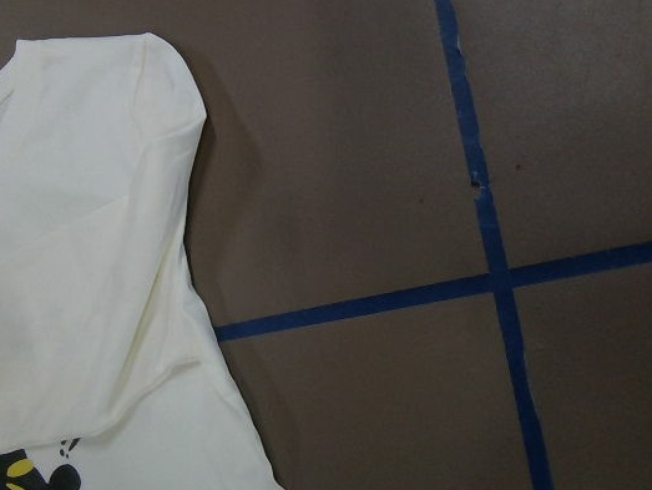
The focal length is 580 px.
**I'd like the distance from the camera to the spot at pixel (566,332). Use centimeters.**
Estimated at 28.8 cm.

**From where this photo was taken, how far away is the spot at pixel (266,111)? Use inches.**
Maybe 14.6 in.

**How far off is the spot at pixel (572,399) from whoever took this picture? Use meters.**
Close to 0.283 m.

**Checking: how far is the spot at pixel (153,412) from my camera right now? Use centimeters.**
That's 36.9 cm.

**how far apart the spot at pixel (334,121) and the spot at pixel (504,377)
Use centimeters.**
I get 17.6 cm.

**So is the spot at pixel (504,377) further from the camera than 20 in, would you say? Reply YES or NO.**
NO

